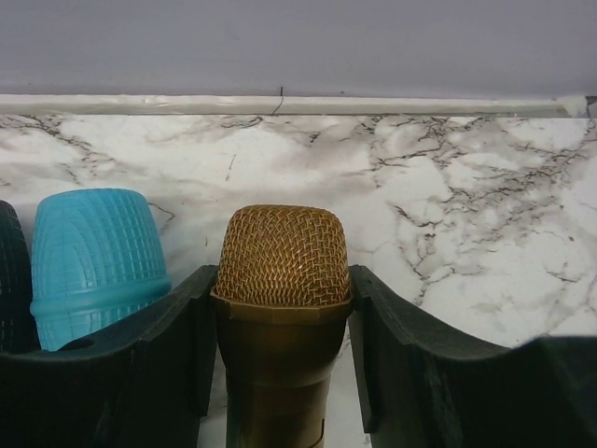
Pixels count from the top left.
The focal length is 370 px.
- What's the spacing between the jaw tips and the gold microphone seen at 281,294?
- 4.5 centimetres
